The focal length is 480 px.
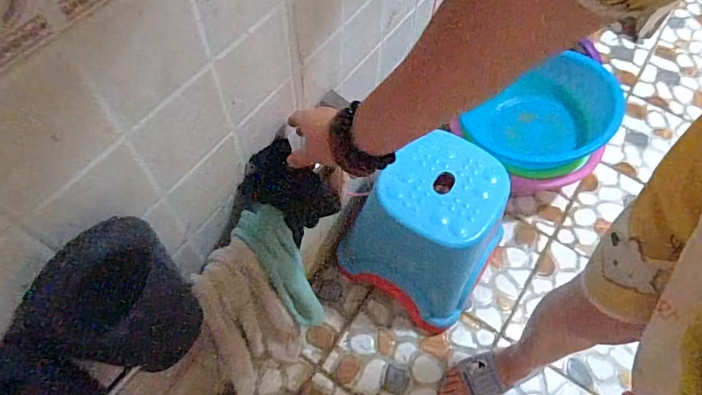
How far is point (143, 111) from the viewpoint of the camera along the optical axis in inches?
15.15

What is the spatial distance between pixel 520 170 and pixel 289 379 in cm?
71.8

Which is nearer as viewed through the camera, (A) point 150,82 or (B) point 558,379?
(A) point 150,82

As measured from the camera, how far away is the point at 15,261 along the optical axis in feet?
1.17

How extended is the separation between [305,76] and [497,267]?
796 millimetres

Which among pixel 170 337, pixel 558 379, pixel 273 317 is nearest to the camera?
pixel 170 337

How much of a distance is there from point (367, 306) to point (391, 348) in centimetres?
11.0

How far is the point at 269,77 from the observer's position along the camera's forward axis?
520 millimetres

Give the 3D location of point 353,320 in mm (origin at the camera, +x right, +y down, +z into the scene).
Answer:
(5, 289, 1125)

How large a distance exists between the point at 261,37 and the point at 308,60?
0.363 ft

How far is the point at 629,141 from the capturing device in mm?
1391

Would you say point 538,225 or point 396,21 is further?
point 538,225

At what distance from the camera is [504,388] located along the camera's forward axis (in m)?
1.04

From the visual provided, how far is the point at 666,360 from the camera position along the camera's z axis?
0.49 m

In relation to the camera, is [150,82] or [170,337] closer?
[150,82]

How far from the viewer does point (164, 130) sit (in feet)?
1.38

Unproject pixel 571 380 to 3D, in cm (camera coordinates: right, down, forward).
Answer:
(49.6, 41.1, 107.6)

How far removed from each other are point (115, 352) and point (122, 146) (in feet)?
0.70

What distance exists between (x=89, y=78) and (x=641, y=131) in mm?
1543

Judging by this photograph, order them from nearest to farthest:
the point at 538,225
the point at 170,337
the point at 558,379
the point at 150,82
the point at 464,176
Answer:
1. the point at 150,82
2. the point at 170,337
3. the point at 464,176
4. the point at 558,379
5. the point at 538,225

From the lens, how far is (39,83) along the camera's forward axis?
29.9 cm

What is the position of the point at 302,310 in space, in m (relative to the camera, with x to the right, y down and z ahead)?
(-0.072, 0.166, 0.704)

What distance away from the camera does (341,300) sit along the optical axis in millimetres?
1141
